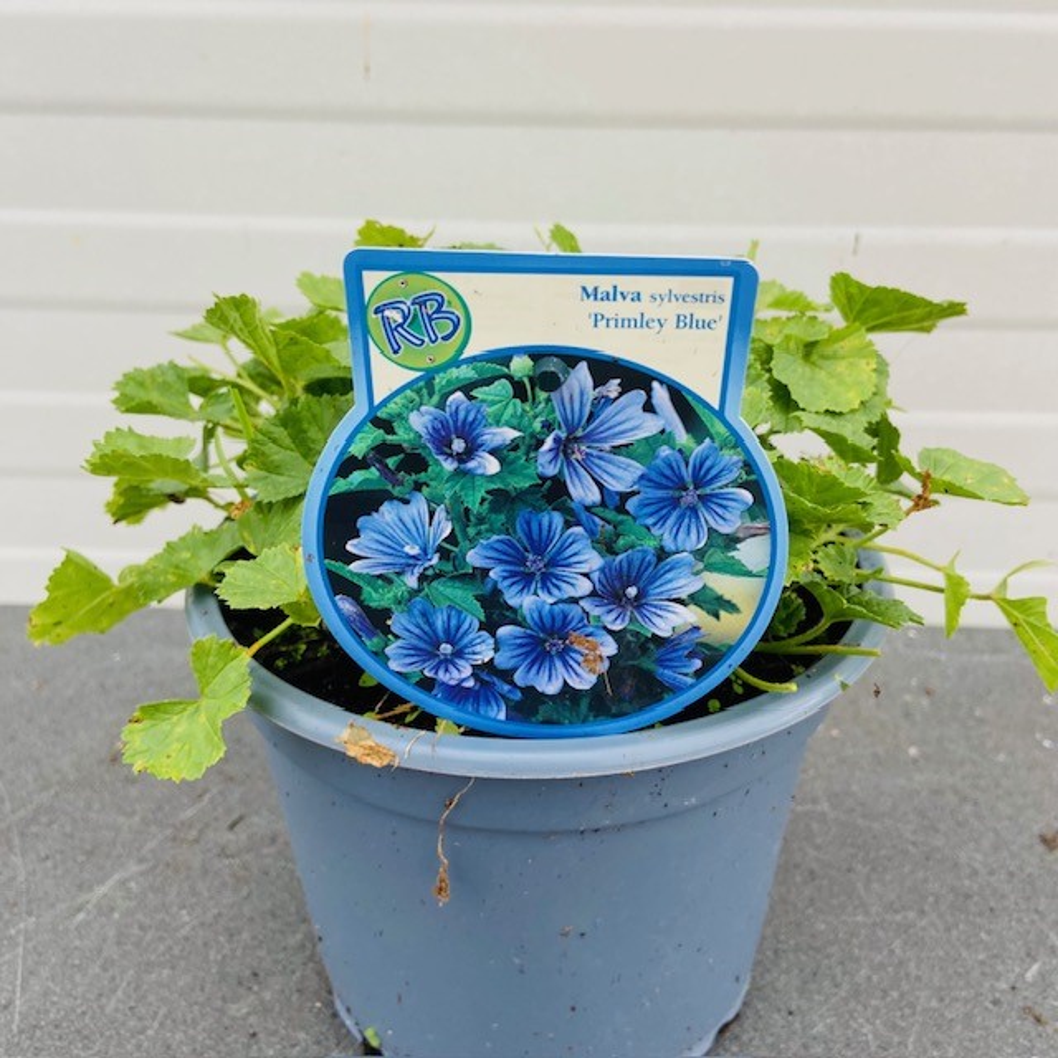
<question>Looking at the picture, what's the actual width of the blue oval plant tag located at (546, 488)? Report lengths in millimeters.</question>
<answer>It measures about 114 mm.</answer>
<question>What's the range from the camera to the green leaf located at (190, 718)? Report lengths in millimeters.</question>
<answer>Around 438 mm.</answer>
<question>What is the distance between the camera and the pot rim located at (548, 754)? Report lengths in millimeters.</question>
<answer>About 421 mm from the camera.</answer>
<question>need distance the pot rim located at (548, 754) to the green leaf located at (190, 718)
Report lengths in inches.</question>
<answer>About 3.7 in, straight-line.</answer>
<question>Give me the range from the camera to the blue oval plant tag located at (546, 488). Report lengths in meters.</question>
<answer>It's about 0.419 m away.</answer>
